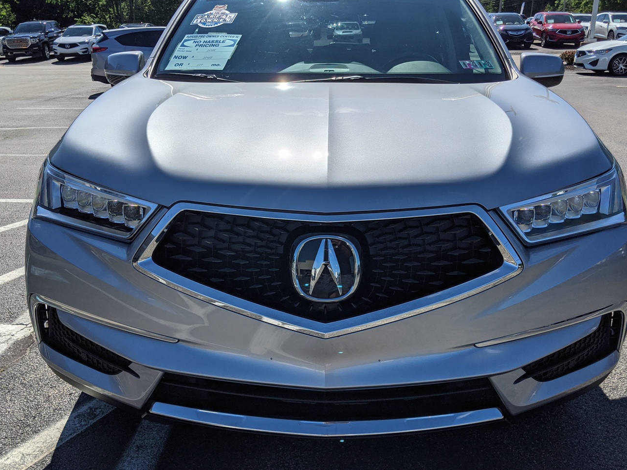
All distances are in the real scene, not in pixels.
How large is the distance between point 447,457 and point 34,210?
1699mm

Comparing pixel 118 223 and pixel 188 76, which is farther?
pixel 188 76

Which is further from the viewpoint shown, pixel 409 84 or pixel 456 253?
pixel 409 84

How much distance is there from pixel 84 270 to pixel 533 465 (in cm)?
168

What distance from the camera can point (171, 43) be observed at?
3.45m

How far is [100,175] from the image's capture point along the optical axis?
7.02 ft

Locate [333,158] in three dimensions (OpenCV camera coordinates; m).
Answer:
(0.06, -0.23, 2.02)

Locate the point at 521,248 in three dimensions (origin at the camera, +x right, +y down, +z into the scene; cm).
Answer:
(61, 4, 196)

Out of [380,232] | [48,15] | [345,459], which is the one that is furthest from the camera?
[48,15]

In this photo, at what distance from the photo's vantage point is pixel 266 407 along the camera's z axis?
1.97 metres

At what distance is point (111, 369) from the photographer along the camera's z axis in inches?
83.0

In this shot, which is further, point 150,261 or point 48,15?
point 48,15

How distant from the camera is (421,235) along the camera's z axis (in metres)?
1.93

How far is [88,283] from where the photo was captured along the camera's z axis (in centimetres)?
206

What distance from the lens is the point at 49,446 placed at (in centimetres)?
249

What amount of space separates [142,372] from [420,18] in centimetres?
237

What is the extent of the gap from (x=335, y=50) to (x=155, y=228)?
5.58 ft

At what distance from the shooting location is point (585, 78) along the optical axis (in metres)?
19.3

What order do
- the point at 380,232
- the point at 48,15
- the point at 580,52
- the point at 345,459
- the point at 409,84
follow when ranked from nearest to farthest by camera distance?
the point at 380,232
the point at 345,459
the point at 409,84
the point at 580,52
the point at 48,15

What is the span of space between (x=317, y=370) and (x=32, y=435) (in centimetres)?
132

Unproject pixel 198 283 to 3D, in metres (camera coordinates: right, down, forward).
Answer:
(-0.34, 0.14, 1.97)

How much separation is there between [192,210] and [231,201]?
0.42 feet

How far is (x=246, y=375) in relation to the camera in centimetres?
194
